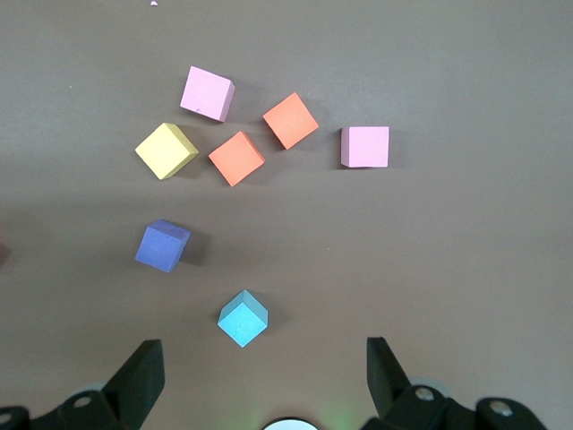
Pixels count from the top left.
Suppose the photo is turned upside down. Does the blue matte foam cube at (x=243, y=318) end up nearer the top than the pink block at (x=208, y=94)?
yes
From the camera's view, which way would the blue matte foam cube at (x=243, y=318) have to be slid to move it away from the gripper, left or right?
left
